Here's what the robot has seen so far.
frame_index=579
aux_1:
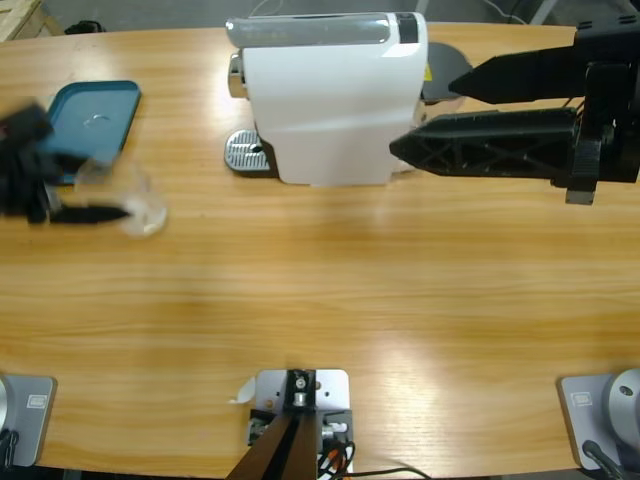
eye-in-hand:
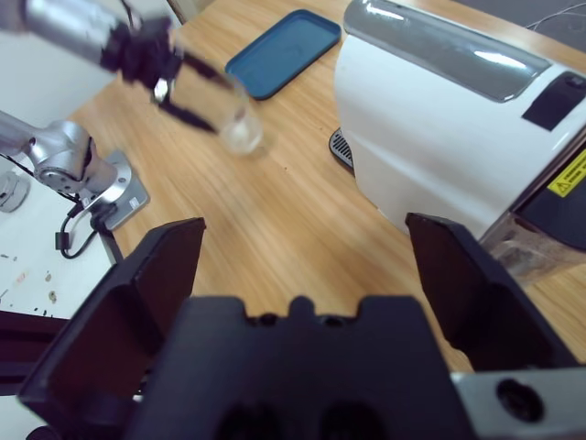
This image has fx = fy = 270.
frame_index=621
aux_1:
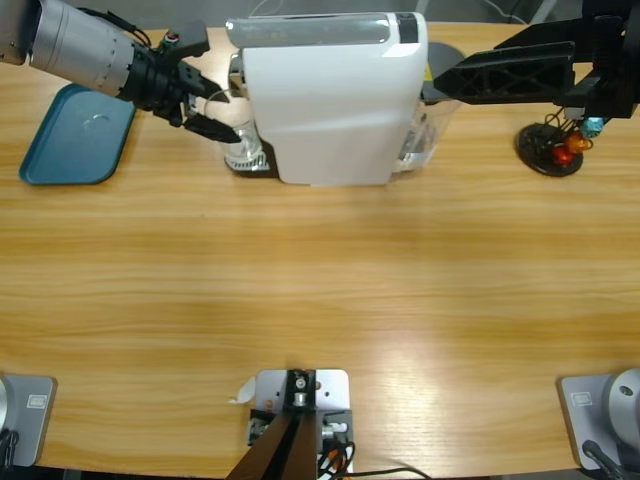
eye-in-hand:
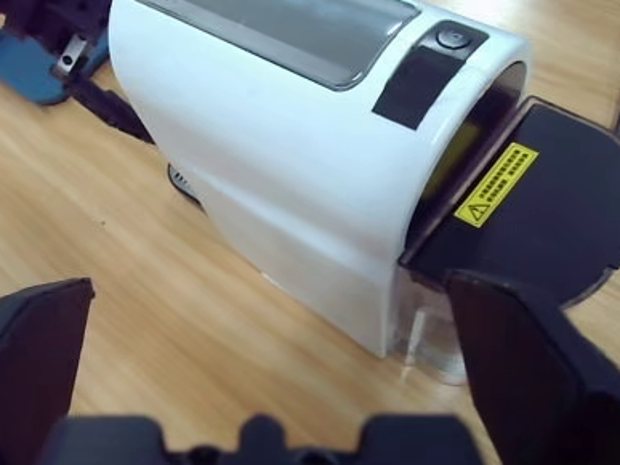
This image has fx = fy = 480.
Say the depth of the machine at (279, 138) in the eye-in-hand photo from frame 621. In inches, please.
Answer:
That's 8.5 inches.
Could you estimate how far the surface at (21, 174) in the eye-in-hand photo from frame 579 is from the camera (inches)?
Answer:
Roughly 25.7 inches from the viewpoint.
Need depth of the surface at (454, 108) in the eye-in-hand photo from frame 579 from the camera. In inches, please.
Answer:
Roughly 7.4 inches from the viewpoint.
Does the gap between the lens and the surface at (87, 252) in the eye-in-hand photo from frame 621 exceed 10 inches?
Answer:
yes
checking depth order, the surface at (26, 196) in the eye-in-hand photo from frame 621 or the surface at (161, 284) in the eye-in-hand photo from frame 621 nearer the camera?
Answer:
The surface at (161, 284) in the eye-in-hand photo from frame 621 sits closer.
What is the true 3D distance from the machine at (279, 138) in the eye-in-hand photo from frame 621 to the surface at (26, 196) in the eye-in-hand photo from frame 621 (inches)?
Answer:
Just about 15.3 inches.
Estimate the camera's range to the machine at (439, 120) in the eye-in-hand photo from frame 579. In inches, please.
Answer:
I'd say 7.8 inches.
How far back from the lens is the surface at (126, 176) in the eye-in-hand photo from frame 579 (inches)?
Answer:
The camera is 21.3 inches from the surface at (126, 176) in the eye-in-hand photo from frame 579.
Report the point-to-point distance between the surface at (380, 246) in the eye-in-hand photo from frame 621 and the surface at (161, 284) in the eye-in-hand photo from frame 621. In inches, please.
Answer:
Around 10.2 inches, point to point.
